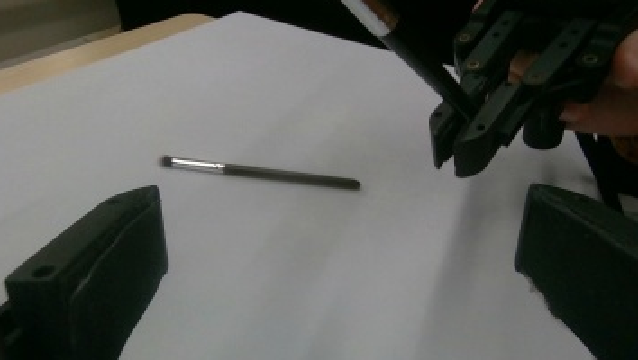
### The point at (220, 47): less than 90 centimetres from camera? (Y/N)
Y

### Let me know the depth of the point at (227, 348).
approximately 18.9 centimetres

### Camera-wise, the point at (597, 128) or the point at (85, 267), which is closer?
the point at (85, 267)

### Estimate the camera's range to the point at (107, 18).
approximately 160.7 centimetres

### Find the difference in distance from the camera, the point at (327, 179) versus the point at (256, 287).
approximately 7.5 centimetres

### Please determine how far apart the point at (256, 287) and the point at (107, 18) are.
approximately 179.9 centimetres

